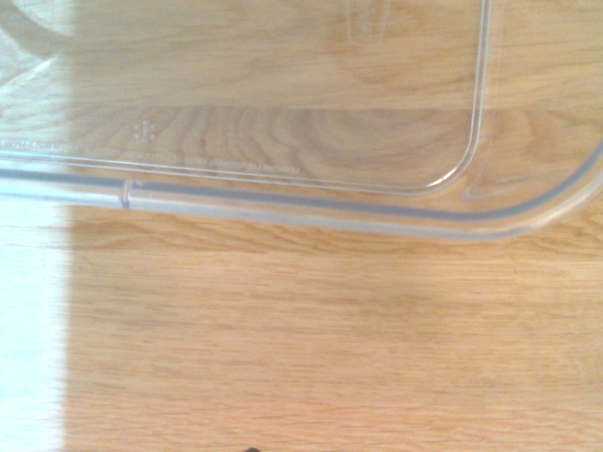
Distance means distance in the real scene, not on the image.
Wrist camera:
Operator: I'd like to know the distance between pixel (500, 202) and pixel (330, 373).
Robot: 0.130 meters
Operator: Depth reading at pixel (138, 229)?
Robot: 0.307 meters
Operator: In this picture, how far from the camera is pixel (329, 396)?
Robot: 0.302 meters
